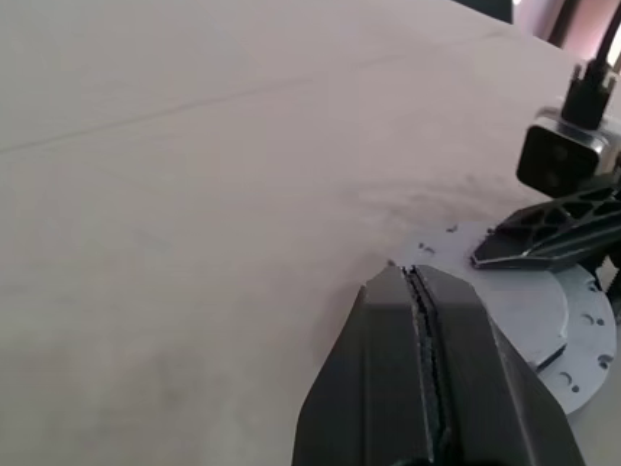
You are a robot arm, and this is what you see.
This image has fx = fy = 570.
Which one is more distant from the lens: point (x=300, y=455) or point (x=600, y=125)?
Point (x=600, y=125).

Is point (x=488, y=291) less than 130 mm away from where the picture was taken?
No.

Depth estimate for point (x=563, y=242), please.
Roughly 216 mm.

